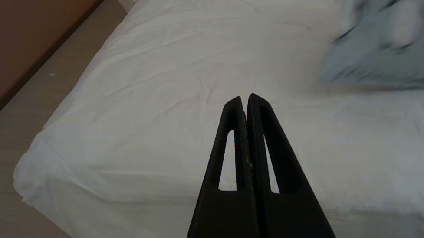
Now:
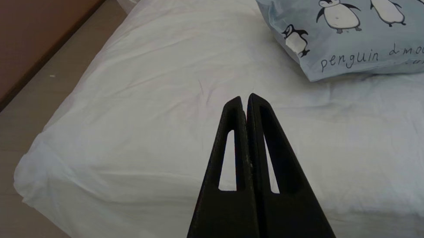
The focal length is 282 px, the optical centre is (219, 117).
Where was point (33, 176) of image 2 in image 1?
[33, 175]
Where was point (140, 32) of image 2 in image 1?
[140, 31]
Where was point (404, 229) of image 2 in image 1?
[406, 229]
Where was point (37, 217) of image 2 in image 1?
[36, 216]
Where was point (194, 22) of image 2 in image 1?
[194, 21]
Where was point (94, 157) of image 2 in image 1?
[94, 156]
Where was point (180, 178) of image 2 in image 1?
[180, 178]
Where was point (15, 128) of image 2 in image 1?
[15, 127]
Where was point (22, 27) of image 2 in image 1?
[21, 25]
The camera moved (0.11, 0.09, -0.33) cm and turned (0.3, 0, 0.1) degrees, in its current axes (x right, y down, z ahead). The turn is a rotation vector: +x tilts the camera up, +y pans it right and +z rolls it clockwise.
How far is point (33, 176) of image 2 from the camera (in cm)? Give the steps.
Same point in image 1: (33, 175)
Lens distortion: small
Corrected for the turn = (33, 175) rotated by (-0.3, 0, -0.1) degrees = (33, 177)
Parallax in y = 177 − 176 = 1 px, too small to triangulate
Depth by eye ≈ 46.2 cm
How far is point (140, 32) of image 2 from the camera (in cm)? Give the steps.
Same point in image 1: (140, 31)
Lens distortion: small
Corrected for the turn = (140, 31) rotated by (-0.3, 0, -0.1) degrees = (140, 33)
Parallax in y = 33 − 32 = 1 px, too small to triangulate
Depth by eye ≈ 72.4 cm
